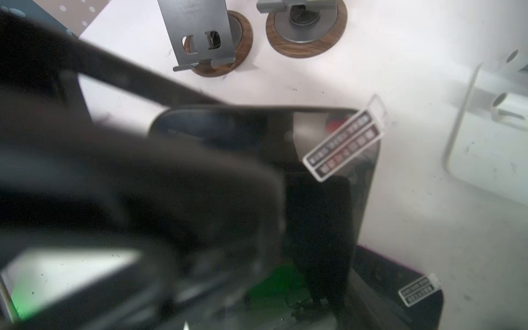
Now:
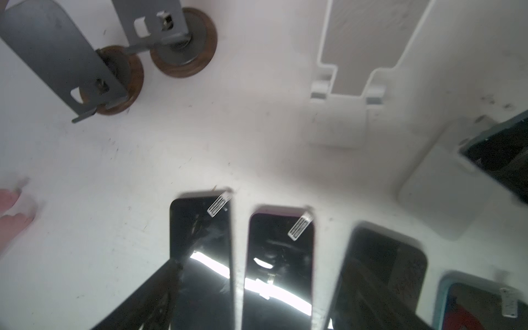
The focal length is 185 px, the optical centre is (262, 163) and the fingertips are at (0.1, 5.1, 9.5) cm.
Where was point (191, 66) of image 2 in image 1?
[309, 47]
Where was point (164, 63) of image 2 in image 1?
[280, 37]
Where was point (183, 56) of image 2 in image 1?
[302, 34]
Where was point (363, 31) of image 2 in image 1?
out of view
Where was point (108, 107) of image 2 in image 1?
[212, 65]
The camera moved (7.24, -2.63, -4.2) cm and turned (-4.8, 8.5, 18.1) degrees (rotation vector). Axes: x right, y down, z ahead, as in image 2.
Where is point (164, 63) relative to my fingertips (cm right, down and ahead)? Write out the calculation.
Match in image 1: (280, 37)
Lens distortion: small
Without the rotation = (280, 37) rotated by (4.8, -8.5, -18.1) degrees = (207, 16)
Disparity in y = 16 - 63 = -47 px
Pixels from centre = 16 - 163 = -147 px
Depth = (focal length * move down - pixels from centre * move ahead) / disparity = (185 * (-2.63) - (-147) * (-4.2)) / (-47) = (-486.55 - 617.4) / (-47) = -1103.95 / (-47) = 23.5 cm
Right of the camera ≈ -12.4 cm
Down from the camera ≈ -11.9 cm
From the fingertips = (right, down, depth) - fingertips = (-12.4, -11.9, 23.5) - (0.1, 5.1, 9.5) = (-12.5, -17.0, 14.0) cm
If I closed now, would that point be between the fingertips? no
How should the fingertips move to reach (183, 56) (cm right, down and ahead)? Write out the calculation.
Match in image 1: (302, 34)
Lens distortion: small
Without the rotation = (302, 34) rotated by (4.8, -8.5, -18.1) degrees = (229, 8)
Disparity in y = 8 - 56 = -48 px
Pixels from centre = 8 - 163 = -155 px
Depth = (focal length * move down - pixels from centre * move ahead) / disparity = (185 * (-2.63) - (-155) * (-4.2)) / (-48) = (-486.55 - 651) / (-48) = -1137.55 / (-48) = 23.7 cm
Right of the camera ≈ -10.2 cm
Down from the camera ≈ -12.7 cm
From the fingertips = (right, down, depth) - fingertips = (-10.2, -12.7, 23.7) - (0.1, 5.1, 9.5) = (-10.3, -17.8, 14.2) cm
If I closed now, would that point be between the fingertips? no
